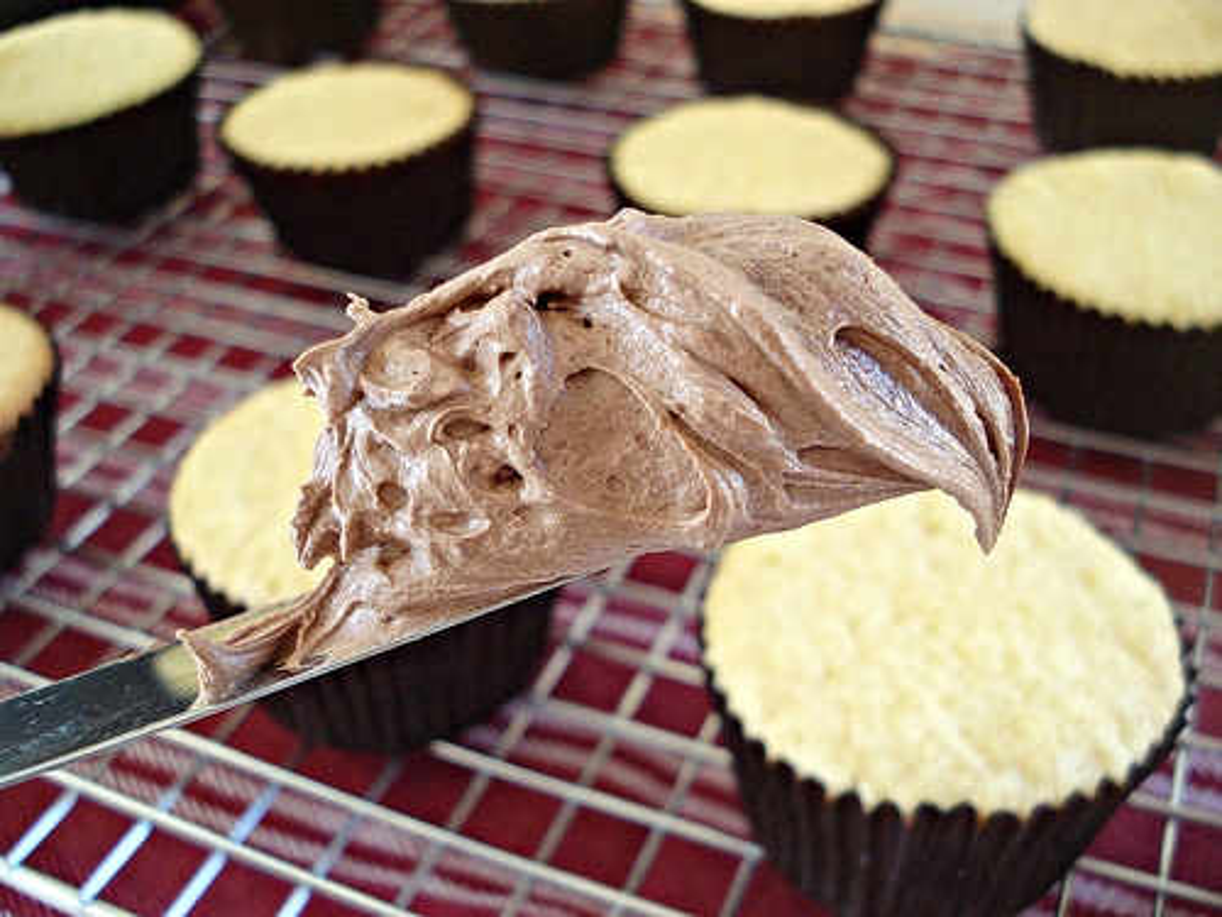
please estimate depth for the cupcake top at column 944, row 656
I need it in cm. 27
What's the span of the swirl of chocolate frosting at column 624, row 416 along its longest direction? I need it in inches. 4
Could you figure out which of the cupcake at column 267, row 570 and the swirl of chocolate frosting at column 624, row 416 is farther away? cupcake
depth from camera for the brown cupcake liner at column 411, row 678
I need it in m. 0.28
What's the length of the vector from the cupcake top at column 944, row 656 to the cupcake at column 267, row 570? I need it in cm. 10
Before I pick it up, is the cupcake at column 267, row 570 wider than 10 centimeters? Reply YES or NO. NO
